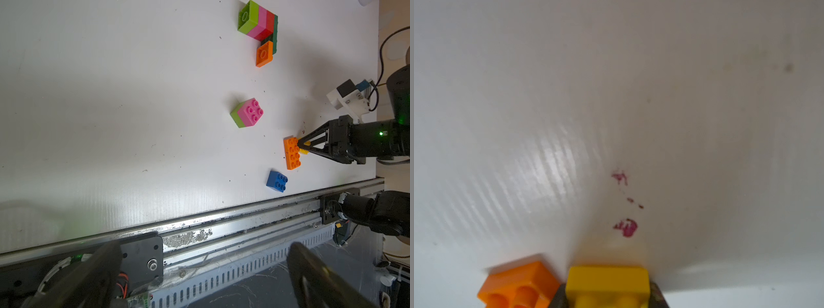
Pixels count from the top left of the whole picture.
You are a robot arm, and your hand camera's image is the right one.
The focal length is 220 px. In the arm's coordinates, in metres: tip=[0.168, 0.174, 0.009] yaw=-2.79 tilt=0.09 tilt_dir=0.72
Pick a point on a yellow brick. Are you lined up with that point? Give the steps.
Yellow brick: pixel (608, 278)
Spot straight below the gripper: (607, 299)
Gap right in the image ≈ 0.000 m
Gap up in the image ≈ 0.013 m
Image right, in the arm's axes = (cos(yaw), sin(yaw)) = (cos(-2.79), sin(-2.79)) = (-0.939, -0.344)
Image up, in the arm's axes = (-sin(yaw), cos(yaw)) = (0.344, -0.939)
Move = gap right × image right + gap up × image up = 0.000 × (-0.939, -0.344) + 0.013 × (0.344, -0.939) = (0.004, -0.012) m
New position = tip + move = (0.168, 0.174) + (0.004, -0.012) = (0.172, 0.162) m
Length of the move = √(0.004² + (-0.012)²) = 0.013 m
Lined up (within 0.02 m)? 0.013 < 0.02, so yes
